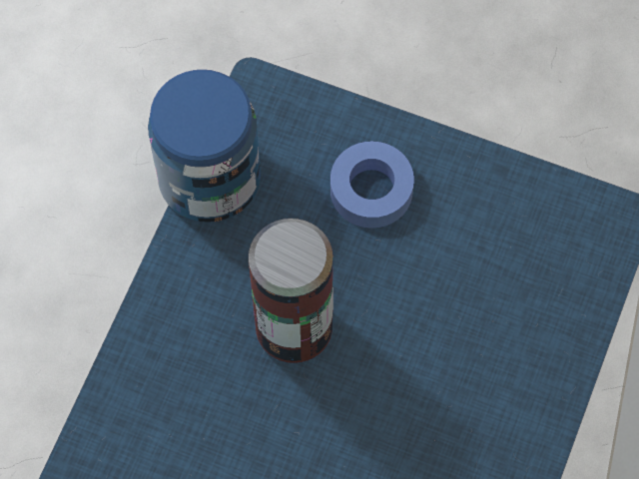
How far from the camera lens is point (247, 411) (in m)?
1.284

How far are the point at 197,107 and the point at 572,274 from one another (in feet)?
0.948

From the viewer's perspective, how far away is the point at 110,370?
4.252 ft

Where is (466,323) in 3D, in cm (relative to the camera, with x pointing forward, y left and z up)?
(130.8, -10.2, -5.8)

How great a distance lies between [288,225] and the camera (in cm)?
119.2

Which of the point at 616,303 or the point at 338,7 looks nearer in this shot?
the point at 616,303

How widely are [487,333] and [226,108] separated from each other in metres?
0.239

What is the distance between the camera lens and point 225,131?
1.252 metres

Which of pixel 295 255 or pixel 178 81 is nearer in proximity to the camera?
pixel 295 255

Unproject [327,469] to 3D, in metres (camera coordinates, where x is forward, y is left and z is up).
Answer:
(1.268, -0.006, -0.154)

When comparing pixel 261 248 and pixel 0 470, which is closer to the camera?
pixel 261 248

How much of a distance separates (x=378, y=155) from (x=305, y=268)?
0.601 ft

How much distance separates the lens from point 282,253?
1.184 m

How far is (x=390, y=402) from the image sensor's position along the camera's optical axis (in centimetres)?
128.6

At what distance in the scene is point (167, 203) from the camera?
1337mm

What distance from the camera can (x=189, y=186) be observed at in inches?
50.38

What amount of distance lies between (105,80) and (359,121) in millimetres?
189
